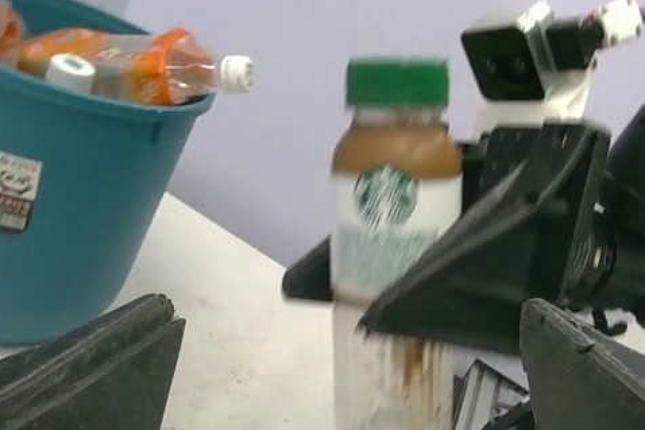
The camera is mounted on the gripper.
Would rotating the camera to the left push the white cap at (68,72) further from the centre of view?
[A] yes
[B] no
[B]
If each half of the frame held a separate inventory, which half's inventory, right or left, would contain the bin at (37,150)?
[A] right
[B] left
[B]
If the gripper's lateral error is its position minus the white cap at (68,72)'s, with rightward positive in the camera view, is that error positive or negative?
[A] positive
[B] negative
[A]
